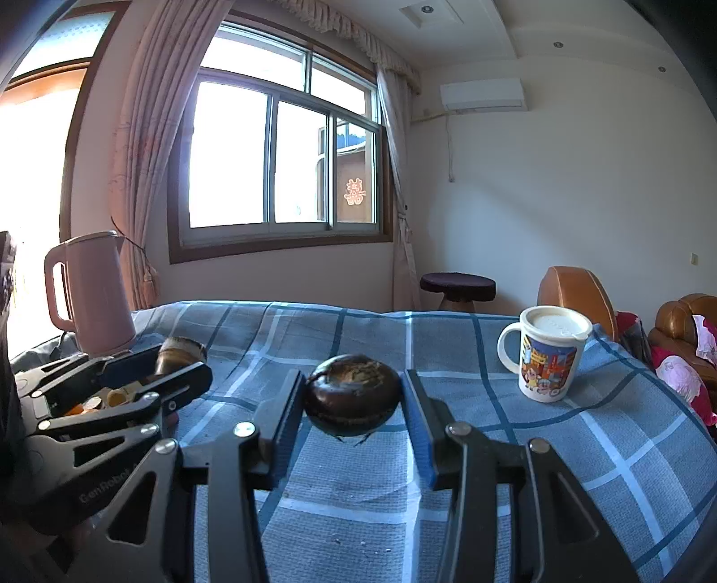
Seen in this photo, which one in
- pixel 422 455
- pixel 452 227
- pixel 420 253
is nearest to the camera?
pixel 422 455

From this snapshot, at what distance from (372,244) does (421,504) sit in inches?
86.54

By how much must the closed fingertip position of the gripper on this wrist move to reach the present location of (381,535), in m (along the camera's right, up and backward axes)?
(0.020, -0.115, -0.005)

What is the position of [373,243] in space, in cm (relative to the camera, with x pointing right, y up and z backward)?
(19.3, 53.3, -225.4)

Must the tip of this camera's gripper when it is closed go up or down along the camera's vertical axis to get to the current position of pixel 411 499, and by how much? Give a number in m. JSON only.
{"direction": "down", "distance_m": 0.102}

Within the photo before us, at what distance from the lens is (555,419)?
223 mm

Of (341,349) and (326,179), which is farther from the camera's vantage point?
(326,179)

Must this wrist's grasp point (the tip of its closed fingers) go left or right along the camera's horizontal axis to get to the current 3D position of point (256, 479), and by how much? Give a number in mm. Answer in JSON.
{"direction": "left", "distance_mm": 27}

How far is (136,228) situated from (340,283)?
1436mm

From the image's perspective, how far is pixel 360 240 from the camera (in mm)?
2101

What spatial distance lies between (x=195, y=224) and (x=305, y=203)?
0.81m

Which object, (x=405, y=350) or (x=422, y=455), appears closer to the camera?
(x=422, y=455)

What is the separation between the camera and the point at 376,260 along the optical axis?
7.648 ft

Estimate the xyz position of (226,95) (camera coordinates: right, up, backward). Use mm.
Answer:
(-699, 1199, -1095)

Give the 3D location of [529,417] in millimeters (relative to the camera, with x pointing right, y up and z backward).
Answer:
(199, -123, -239)

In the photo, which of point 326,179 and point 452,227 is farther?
point 452,227

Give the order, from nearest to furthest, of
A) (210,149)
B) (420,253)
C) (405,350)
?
(405,350)
(210,149)
(420,253)

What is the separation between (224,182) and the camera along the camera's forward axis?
1.27 meters

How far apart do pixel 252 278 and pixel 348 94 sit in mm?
1854

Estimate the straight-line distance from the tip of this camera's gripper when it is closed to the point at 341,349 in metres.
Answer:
0.26

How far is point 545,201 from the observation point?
173.8cm

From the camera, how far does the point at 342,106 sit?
169.6cm

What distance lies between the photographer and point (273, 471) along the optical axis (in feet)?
0.21

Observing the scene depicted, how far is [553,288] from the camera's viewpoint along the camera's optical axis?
1.10 meters

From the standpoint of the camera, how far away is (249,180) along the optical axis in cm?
139.3

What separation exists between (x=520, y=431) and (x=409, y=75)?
2920 millimetres

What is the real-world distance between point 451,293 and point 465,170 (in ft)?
3.93
